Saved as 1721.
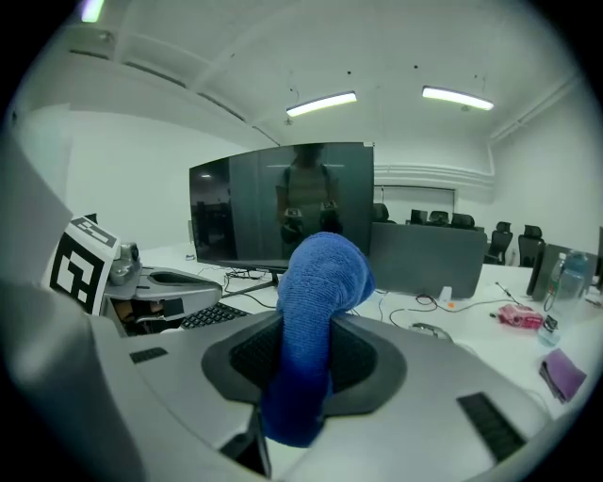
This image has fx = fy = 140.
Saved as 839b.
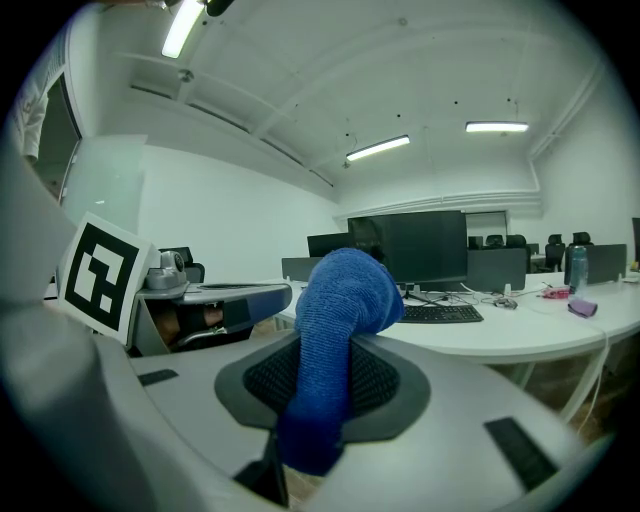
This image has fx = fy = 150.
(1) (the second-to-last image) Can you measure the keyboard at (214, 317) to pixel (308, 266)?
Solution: Around 355 mm.
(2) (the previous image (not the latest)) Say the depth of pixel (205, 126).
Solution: Roughly 1810 mm from the viewpoint.
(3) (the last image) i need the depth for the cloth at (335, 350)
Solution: The cloth at (335, 350) sits about 86 mm away.
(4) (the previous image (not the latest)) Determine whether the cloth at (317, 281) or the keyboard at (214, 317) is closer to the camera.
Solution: The cloth is closest.
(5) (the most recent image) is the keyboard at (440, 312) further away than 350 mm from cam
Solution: yes
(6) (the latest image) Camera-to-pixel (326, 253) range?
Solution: Looks like 1443 mm.
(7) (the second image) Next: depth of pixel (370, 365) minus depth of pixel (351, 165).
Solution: My estimate is -3568 mm.
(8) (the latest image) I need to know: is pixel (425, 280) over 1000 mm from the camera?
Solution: no
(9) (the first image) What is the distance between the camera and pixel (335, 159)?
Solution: Depth: 321 mm.
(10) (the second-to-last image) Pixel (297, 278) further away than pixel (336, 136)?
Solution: no
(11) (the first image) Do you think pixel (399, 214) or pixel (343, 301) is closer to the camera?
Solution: I'd say pixel (343, 301).
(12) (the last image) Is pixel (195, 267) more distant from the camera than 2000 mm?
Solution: no
